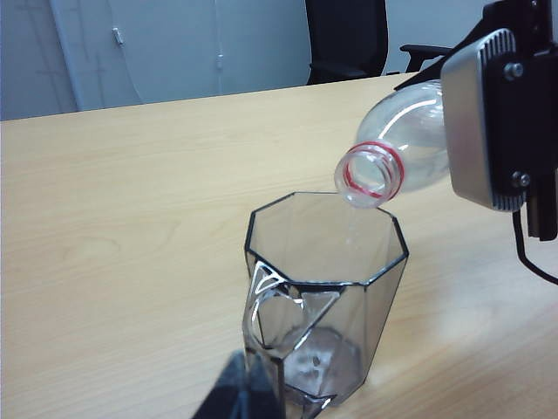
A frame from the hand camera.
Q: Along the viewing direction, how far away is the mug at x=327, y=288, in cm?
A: about 16.2 cm
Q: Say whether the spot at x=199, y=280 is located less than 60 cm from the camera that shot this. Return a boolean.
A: true
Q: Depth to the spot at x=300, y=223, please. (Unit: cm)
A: about 23.2 cm
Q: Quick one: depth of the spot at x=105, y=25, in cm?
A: about 157.3 cm
